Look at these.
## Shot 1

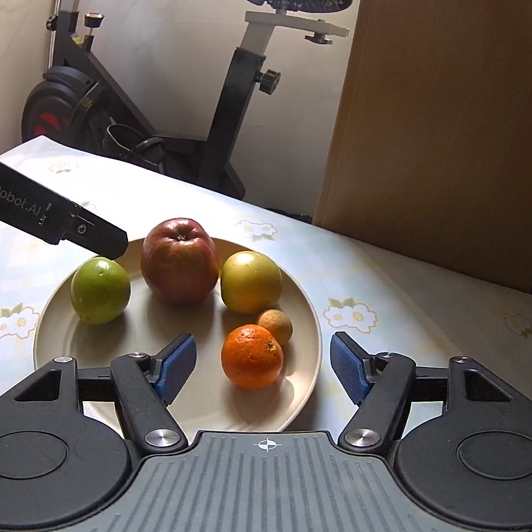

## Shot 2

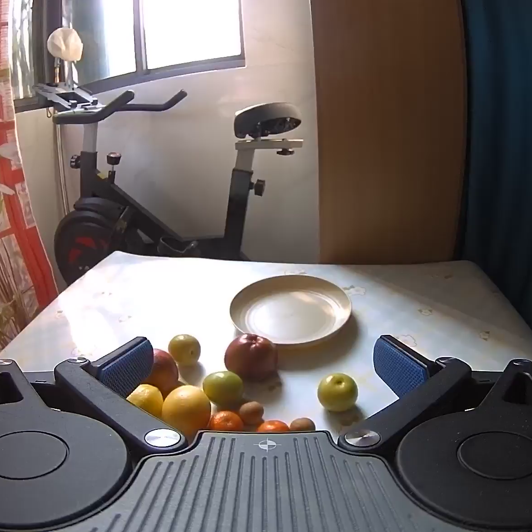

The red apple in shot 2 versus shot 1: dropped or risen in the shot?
dropped

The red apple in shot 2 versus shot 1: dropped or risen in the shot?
dropped

